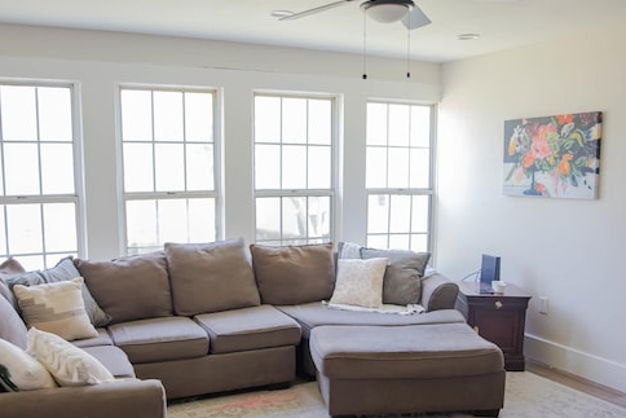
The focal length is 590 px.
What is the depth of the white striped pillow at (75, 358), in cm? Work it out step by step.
Endpoints: (28, 332), (114, 380)
Physical size ≈ 38.8 cm
Size in pixels = √((114 − 28)² + (380 − 332)²) = 98 px
Distance = focal length × physical size ÷ size in pixels = 590 × 38.8 ÷ 98 = 233.6 cm
